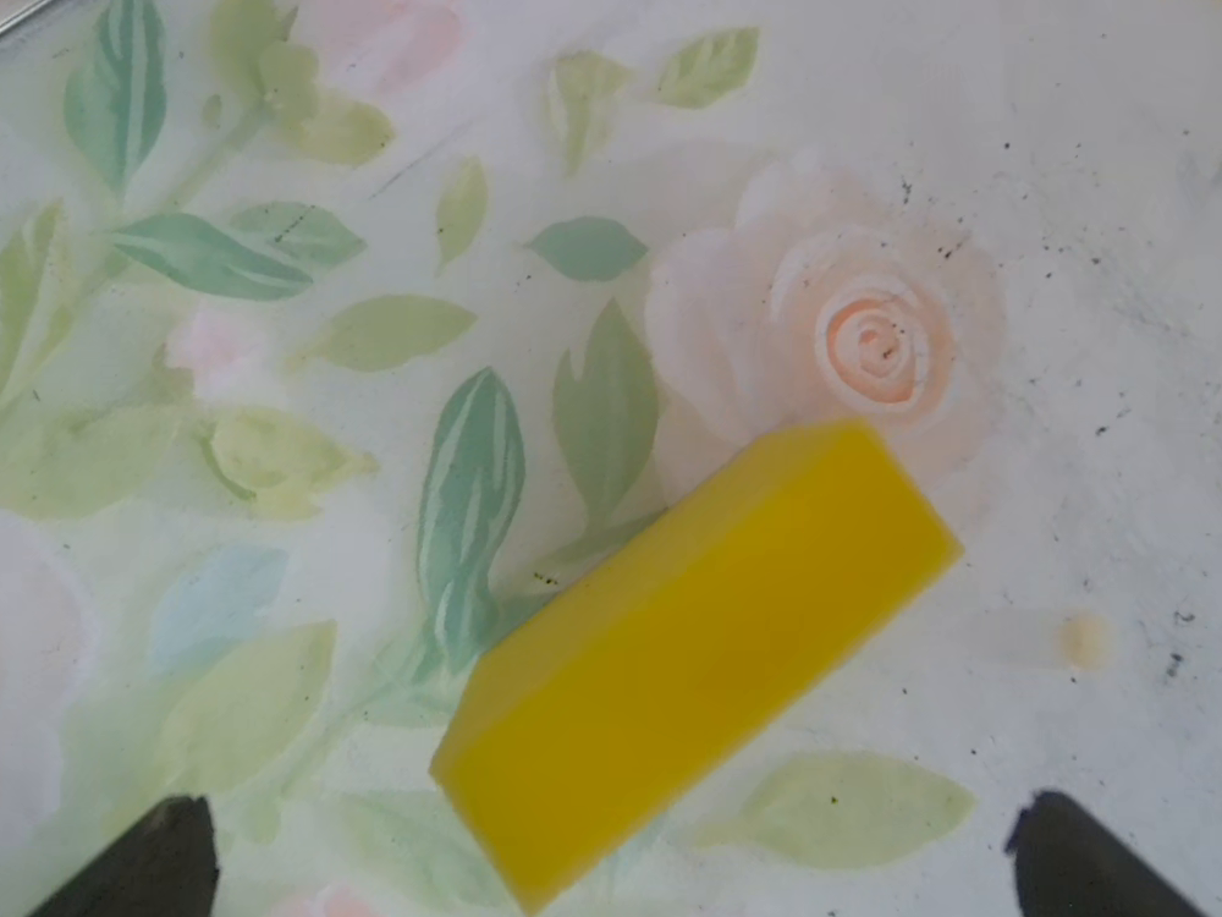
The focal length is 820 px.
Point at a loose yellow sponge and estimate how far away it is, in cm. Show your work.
Location: (694, 652)
Opposite edges: (464, 822), (902, 468)
Apparent span = √((902 - 464)² + (822 - 468)²) = 563 px
Real span ≈ 8.4 cm
Depth = focal length × real span / apparent span = 820 × 8.4 / 563 = 12.2 cm
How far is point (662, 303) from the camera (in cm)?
20.2
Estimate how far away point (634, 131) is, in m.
0.206
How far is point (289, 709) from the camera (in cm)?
18.7
